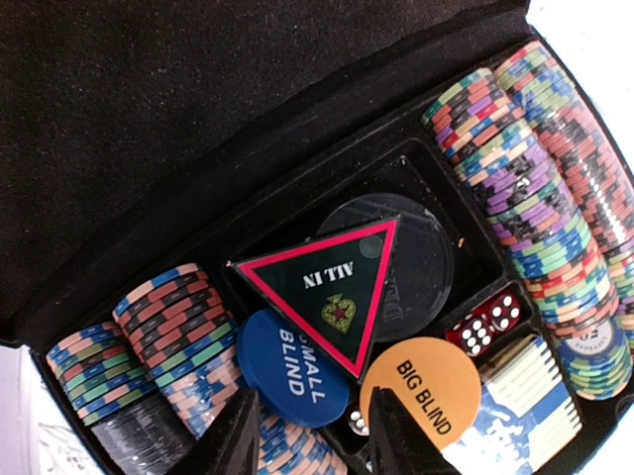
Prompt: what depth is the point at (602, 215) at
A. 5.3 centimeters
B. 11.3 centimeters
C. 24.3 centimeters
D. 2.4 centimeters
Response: B

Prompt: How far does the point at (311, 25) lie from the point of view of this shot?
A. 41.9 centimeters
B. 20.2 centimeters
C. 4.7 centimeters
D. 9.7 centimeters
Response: D

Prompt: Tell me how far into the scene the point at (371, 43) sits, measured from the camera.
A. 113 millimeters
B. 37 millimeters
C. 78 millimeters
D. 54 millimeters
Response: A

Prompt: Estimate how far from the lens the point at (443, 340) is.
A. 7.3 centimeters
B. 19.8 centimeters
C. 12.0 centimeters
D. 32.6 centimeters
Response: C

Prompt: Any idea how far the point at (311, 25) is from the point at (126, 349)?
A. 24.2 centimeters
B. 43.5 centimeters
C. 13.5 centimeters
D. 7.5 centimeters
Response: C

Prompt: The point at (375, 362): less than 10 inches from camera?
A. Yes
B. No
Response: A

